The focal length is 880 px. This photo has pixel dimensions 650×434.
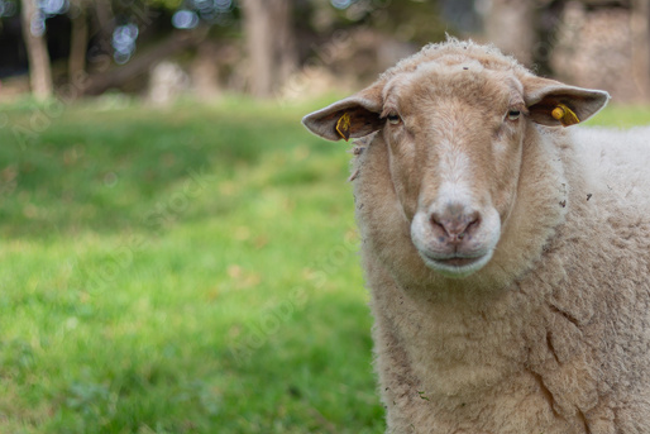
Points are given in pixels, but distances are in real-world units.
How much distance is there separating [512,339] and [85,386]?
2.83 meters

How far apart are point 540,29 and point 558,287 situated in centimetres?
1766

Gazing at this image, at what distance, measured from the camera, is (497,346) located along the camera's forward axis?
228 cm

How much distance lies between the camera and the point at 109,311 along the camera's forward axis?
18.8 feet

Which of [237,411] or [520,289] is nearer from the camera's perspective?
[520,289]

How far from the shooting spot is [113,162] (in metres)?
9.59

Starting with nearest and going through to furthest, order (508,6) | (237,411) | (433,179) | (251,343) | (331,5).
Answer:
(433,179) → (237,411) → (251,343) → (508,6) → (331,5)

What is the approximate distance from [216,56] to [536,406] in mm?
21831

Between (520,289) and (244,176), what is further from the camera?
(244,176)

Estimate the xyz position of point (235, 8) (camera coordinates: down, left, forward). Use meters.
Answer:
(-5.93, 2.49, 26.25)

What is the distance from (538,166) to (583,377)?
0.57 meters

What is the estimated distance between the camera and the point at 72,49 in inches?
980

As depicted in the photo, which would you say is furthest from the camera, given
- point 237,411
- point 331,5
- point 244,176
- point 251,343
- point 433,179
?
point 331,5

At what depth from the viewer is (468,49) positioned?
96.8 inches

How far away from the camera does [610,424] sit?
2.19 metres

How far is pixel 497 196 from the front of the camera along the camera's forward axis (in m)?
2.16

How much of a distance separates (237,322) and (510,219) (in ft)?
11.5

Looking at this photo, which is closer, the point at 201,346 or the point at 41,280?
the point at 201,346

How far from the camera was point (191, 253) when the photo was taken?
702 cm

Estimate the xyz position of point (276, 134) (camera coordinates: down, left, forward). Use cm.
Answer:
(-97, 56, 1076)

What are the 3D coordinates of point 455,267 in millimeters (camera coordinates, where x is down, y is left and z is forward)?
(120, -312, 2081)

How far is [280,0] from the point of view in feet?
56.3

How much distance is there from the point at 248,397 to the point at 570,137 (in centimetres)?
267
